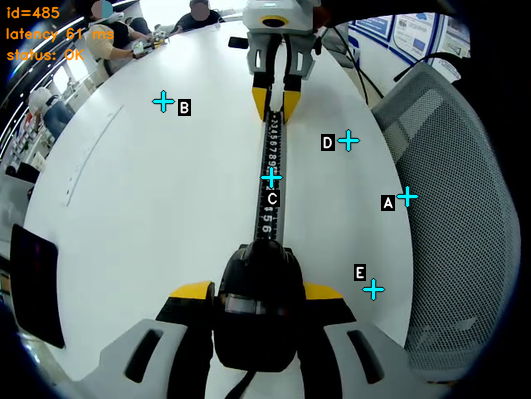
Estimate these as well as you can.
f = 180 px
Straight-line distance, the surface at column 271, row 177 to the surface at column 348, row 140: 14 centimetres.
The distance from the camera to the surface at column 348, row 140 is 22 centimetres.
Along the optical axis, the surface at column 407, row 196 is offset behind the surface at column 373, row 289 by 5 centimetres.
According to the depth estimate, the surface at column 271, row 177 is 20 centimetres from the camera.
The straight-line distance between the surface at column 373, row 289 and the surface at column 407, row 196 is 15 centimetres.
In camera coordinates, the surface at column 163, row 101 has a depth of 28 centimetres.
